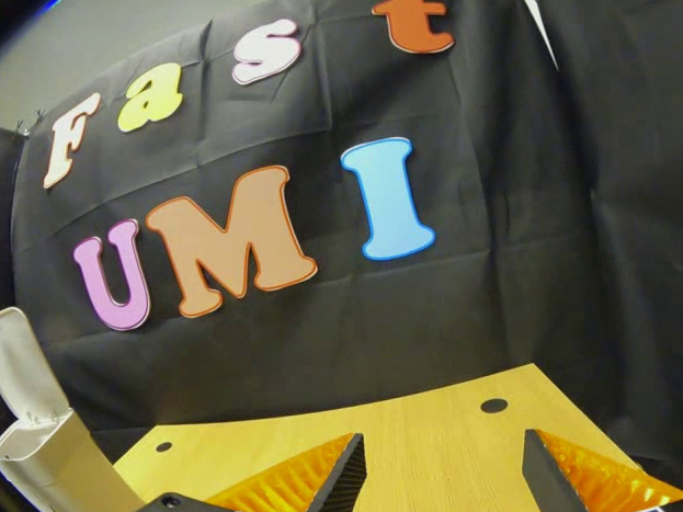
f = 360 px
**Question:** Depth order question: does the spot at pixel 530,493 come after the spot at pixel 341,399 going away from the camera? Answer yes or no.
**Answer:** no

